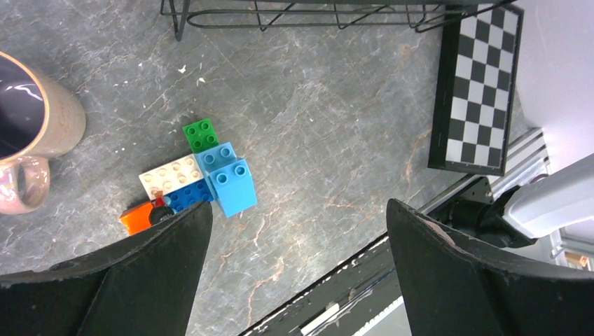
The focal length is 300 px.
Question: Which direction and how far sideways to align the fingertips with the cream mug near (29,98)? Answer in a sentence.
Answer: Compared with the fingertips, the cream mug sits off to the side by 28.0 centimeters left.

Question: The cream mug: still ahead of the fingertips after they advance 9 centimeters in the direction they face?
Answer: Yes

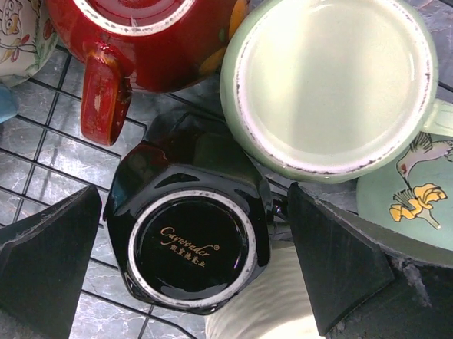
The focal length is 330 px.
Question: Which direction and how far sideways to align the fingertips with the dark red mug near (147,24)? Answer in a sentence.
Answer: Compared with the fingertips, the dark red mug near (147,24) sits off to the side by 1.8 centimeters left.

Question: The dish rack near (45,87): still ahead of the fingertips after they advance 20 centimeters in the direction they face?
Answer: No

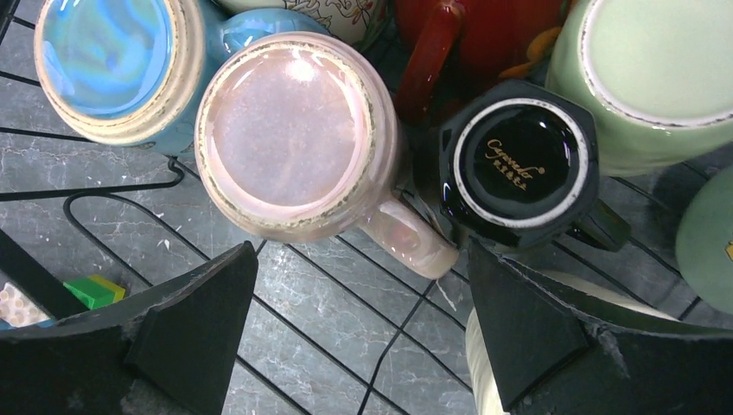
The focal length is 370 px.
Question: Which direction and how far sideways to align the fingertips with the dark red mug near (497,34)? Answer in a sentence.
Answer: Compared with the fingertips, the dark red mug near (497,34) sits off to the side by 6.6 centimeters right.

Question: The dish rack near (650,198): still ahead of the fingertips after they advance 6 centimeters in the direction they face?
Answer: Yes

